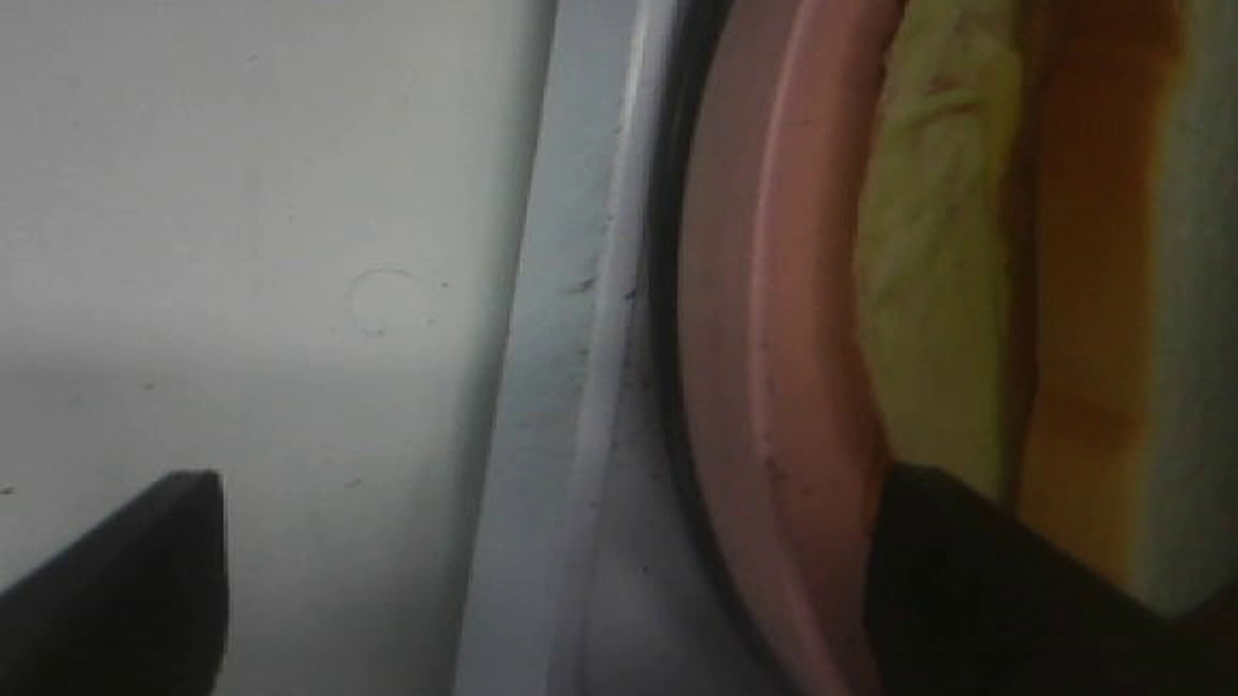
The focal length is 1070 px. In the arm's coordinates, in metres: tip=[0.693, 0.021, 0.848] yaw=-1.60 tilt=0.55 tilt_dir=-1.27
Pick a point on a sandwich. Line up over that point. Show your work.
Sandwich: pixel (1069, 224)
Spot straight below the gripper: (284, 346)
Gap right in the picture ≈ 0.112 m
Gap up in the picture ≈ 0.027 m
Picture right, in the arm's axes = (cos(yaw), sin(yaw)) = (cos(-1.60), sin(-1.60)) = (-0.029, -1.000)
Picture up, in the arm's axes = (-sin(yaw), cos(yaw)) = (1.000, -0.029)
Move = gap right × picture right + gap up × picture up = 0.112 × (-0.029, -1.000) + 0.027 × (1.000, -0.029) = (0.024, -0.113) m
Target = tip + move = (0.693, 0.021) + (0.024, -0.113) = (0.717, -0.092) m
Distance to move = √(0.024² + (-0.113)²) = 0.116 m
Lined up to begin with (within 0.02 m)? 0.116 ≥ 0.02, so no
